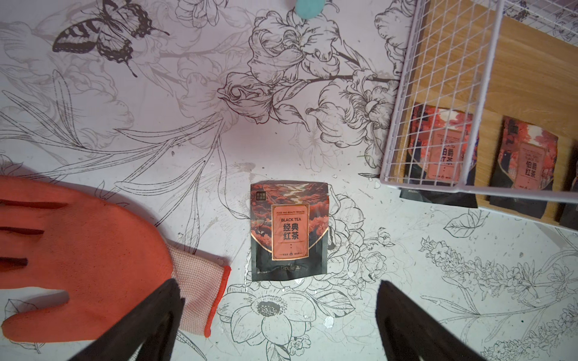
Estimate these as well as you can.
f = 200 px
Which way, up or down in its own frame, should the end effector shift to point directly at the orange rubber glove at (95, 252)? To aim directly at the orange rubber glove at (95, 252), the end effector must shift, in its own frame, down.
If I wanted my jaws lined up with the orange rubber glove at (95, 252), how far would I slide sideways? Something like 0.152 metres left.
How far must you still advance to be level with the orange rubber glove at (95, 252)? The orange rubber glove at (95, 252) is 0.061 metres ahead.
